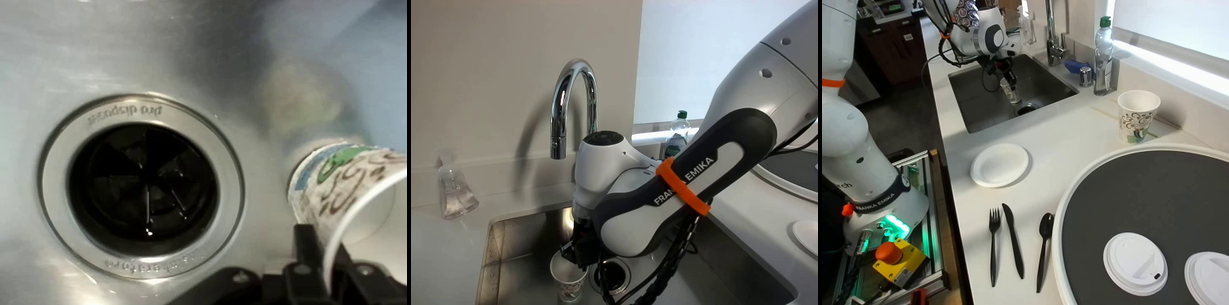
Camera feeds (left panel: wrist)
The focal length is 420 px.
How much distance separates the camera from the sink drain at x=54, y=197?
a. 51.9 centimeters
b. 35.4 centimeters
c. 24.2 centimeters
c
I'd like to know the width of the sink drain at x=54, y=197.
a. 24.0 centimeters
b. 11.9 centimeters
b
